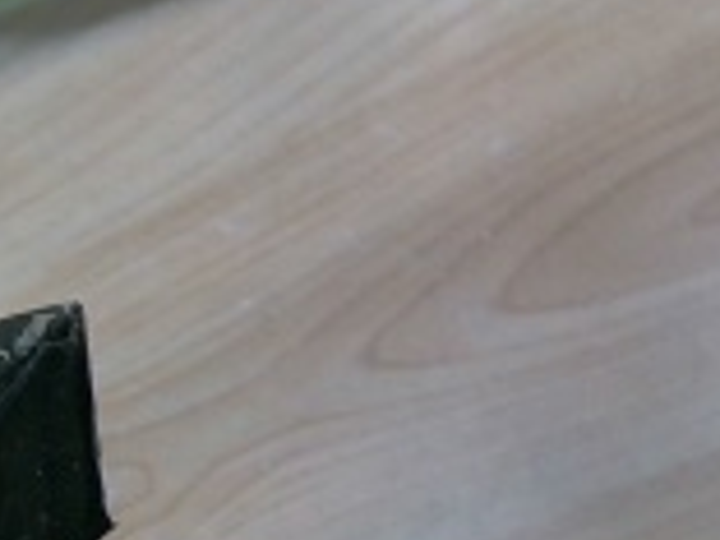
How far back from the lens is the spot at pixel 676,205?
~18.1 cm.
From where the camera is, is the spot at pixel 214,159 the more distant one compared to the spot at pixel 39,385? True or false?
True.
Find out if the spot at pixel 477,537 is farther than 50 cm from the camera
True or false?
False.
